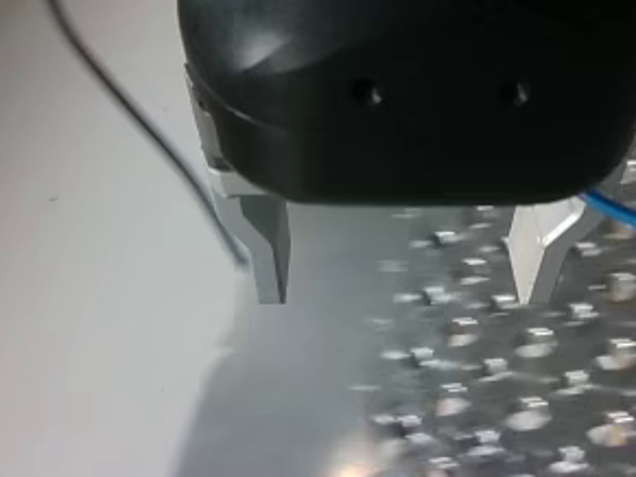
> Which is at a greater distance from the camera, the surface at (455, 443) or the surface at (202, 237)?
the surface at (202, 237)
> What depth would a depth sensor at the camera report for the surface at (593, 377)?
16.6 cm
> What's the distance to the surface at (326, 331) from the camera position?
19.6 cm
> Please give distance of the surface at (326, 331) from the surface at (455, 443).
5.0 cm
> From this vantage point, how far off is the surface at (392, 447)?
17.1 cm
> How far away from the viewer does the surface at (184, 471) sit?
18.7 cm
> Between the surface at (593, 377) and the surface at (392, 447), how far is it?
5.5 cm
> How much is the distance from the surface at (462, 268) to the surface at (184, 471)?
9.8 cm
